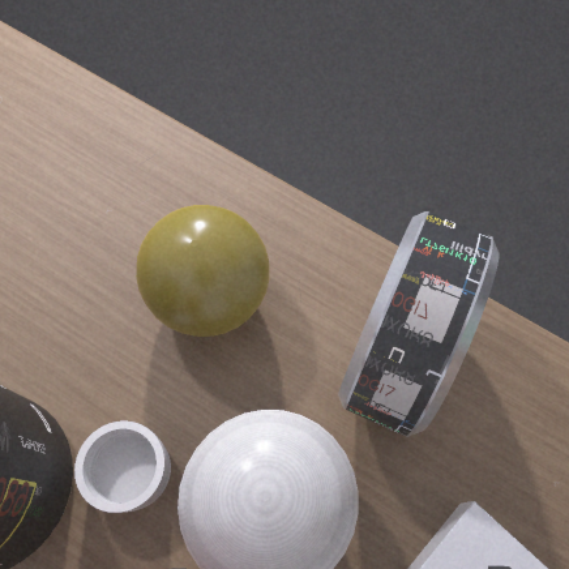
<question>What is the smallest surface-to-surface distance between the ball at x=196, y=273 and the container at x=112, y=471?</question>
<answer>40 millimetres.</answer>
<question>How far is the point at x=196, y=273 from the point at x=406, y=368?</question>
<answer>90 millimetres.</answer>
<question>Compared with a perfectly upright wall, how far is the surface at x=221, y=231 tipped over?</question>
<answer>65°.</answer>
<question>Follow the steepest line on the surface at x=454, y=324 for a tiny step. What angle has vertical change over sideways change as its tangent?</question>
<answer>15°.</answer>
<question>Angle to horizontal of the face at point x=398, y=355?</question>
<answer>36°.</answer>
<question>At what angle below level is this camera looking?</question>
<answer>69°.</answer>
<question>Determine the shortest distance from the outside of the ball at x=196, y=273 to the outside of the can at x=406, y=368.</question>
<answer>46 millimetres.</answer>
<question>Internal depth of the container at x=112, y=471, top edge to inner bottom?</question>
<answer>16 millimetres.</answer>
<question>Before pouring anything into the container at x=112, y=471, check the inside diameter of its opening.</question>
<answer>29 millimetres.</answer>
